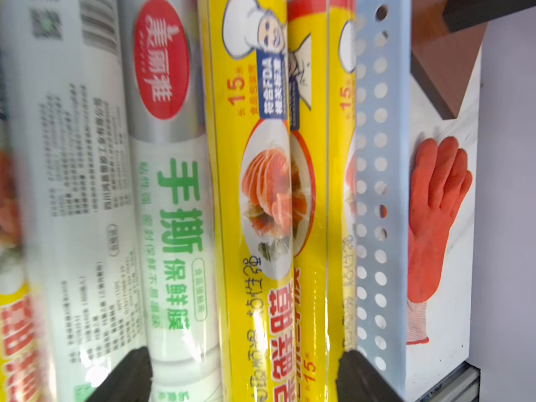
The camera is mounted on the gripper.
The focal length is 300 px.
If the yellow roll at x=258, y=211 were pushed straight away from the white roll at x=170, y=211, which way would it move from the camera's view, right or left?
right
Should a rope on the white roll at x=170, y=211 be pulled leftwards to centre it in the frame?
no
